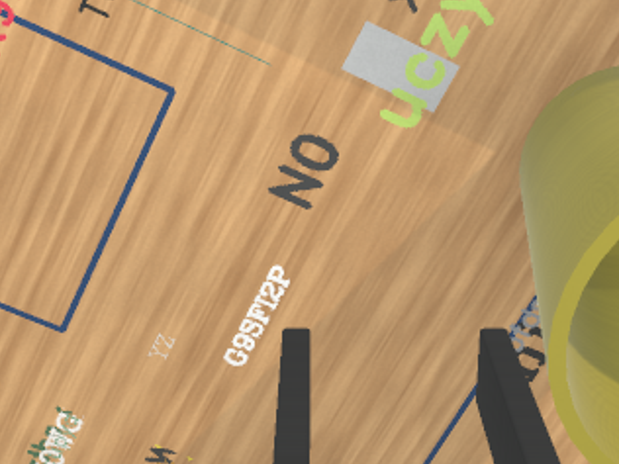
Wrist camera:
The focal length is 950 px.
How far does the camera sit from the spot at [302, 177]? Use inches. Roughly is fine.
Maybe 9 inches.
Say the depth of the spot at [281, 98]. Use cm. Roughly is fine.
Depth: 22 centimeters.
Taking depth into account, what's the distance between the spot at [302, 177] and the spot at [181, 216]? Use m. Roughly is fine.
Somewhere around 0.03 meters.
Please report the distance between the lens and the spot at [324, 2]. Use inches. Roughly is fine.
I'd estimate 8 inches.
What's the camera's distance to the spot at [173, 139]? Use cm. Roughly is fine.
Close to 22 centimeters.
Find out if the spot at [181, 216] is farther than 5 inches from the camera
yes
